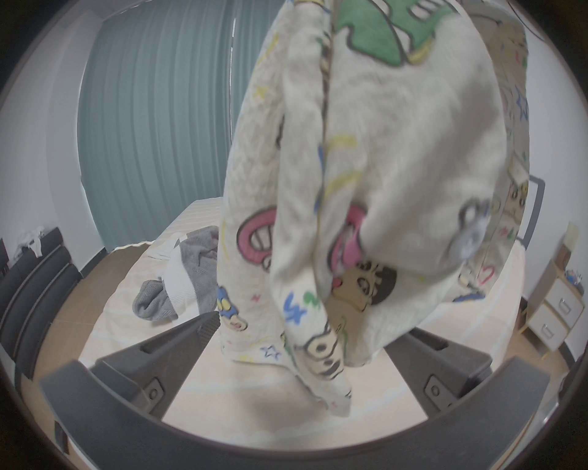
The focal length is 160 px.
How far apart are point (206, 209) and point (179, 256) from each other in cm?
71.4

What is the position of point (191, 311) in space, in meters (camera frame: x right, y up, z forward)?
(-0.189, -0.143, 0.245)

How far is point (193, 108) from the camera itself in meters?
0.984

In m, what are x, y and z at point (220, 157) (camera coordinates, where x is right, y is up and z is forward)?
(-0.645, 0.688, 1.247)

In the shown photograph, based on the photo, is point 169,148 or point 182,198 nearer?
point 169,148

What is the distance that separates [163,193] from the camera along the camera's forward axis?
1.231 metres

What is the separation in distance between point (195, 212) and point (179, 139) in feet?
2.740

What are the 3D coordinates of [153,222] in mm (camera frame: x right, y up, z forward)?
(-1456, 128, 1314)

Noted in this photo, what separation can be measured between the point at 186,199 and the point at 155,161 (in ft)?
1.558

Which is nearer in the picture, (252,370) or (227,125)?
(252,370)

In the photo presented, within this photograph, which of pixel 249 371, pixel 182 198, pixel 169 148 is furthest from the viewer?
pixel 182 198

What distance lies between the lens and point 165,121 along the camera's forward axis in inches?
37.42

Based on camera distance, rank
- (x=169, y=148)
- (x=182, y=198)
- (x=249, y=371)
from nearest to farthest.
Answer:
(x=249, y=371) < (x=169, y=148) < (x=182, y=198)

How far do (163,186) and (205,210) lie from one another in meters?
0.829

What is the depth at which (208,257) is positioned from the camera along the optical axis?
333 millimetres

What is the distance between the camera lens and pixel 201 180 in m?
1.292

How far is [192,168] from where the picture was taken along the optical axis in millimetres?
1219

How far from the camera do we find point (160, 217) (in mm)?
1320

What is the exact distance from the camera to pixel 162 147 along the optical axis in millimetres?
1040

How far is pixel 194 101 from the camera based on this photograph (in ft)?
3.141

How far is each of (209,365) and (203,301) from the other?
0.395 feet

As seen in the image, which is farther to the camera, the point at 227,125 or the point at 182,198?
the point at 182,198

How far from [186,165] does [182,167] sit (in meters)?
0.051
